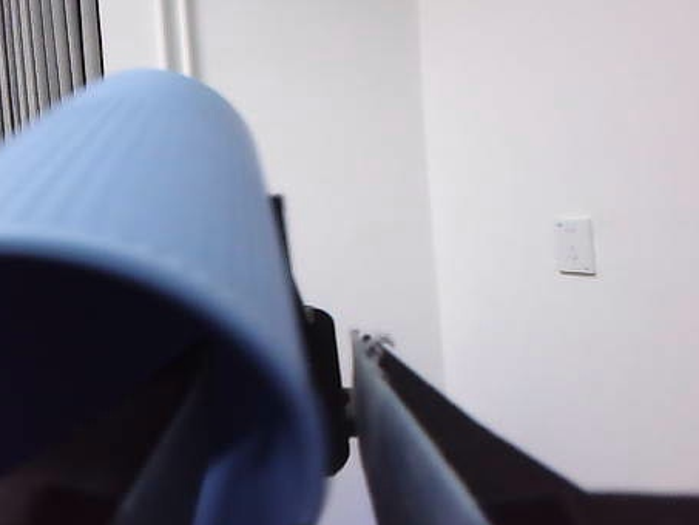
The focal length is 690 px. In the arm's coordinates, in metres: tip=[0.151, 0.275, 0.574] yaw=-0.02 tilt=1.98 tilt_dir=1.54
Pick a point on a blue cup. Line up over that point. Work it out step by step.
Blue cup: pixel (121, 192)
Going straight down, the gripper lands at: (300, 385)
Gap right in the image ≈ -0.029 m
Gap up in the image ≈ -0.013 m, ignoring height (the point only appears above the landing spot because of the viewpoint)
Image right, in the arm's axes = (cos(yaw), sin(yaw)) = (cos(-0.02), sin(-0.02)) = (1.000, -0.020)
Image up, in the arm's axes = (-sin(yaw), cos(yaw)) = (0.020, 1.000)
Move = gap right × image right + gap up × image up = -0.029 × (1.000, -0.020) + (-0.013) × (0.020, 1.000) = (-0.029, -0.012) m
Target = tip + move = (0.151, 0.275) + (-0.029, -0.012) = (0.122, 0.263) m
Distance to move = √((-0.029)² + (-0.012)²) = 0.031 m
Lined up before the move (within 0.02 m)? 0.031 ≥ 0.02, so no
